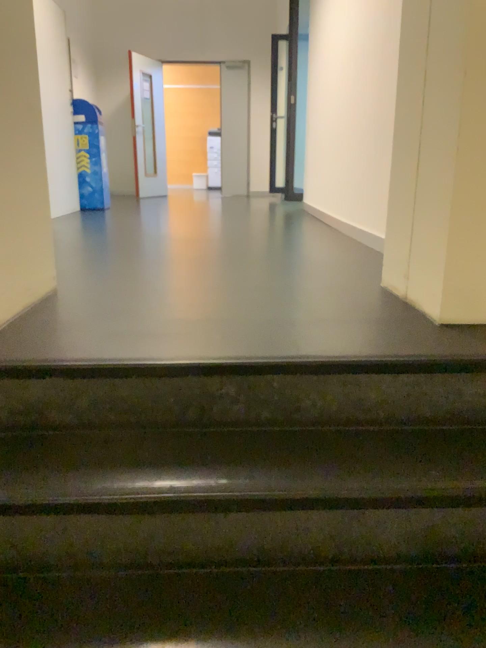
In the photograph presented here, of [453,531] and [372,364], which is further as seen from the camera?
[372,364]

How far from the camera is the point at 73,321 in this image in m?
1.57

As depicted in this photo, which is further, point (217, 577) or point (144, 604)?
point (217, 577)

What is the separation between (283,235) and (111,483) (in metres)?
2.65

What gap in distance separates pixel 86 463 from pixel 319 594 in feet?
1.74

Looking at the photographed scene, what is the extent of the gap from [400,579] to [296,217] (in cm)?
381

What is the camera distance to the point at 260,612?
38.1 inches

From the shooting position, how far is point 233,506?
1.04 metres

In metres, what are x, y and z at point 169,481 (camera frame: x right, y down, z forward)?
(-0.14, 0.33, 1.08)

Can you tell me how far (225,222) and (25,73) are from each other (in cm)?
261

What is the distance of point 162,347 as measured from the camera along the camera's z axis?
1348mm

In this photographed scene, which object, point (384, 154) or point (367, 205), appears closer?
point (384, 154)

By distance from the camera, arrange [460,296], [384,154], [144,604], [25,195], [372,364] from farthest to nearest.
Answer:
[384,154], [25,195], [460,296], [372,364], [144,604]

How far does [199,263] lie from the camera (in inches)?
99.2

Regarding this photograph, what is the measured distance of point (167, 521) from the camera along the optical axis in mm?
1043

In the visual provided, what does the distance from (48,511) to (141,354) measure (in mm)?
400

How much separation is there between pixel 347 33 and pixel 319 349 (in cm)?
320

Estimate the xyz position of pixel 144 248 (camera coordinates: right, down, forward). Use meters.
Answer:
(-0.53, -0.37, 2.93)

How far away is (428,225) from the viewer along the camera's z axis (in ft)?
5.35

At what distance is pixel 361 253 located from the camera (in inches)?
113

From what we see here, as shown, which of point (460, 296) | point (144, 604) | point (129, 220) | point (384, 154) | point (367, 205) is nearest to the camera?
point (144, 604)

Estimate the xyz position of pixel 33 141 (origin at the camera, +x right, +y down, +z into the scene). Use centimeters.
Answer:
(-63, -52, 162)

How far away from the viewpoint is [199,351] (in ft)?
4.27
